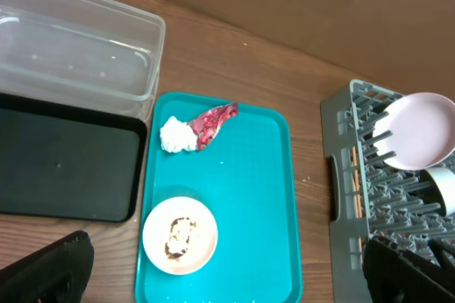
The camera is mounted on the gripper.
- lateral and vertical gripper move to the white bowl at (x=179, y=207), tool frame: Left by 3.3 inches, down by 9.1 inches
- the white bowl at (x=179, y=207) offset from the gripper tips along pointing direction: 12.5 inches
